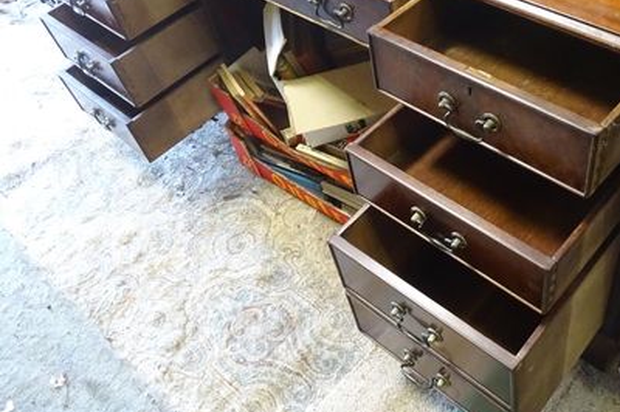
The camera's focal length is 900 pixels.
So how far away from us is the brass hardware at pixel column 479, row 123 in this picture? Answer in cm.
Roughly 134.0 cm
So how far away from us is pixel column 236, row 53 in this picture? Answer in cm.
Roughly 220.1 cm
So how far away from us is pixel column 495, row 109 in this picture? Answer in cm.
Roughly 131.4 cm
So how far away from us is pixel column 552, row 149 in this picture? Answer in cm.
Roughly 128.0 cm
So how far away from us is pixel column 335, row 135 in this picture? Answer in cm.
Roughly 194.2 cm
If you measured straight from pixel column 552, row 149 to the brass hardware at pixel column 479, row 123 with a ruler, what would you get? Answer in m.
Roughly 0.120 m
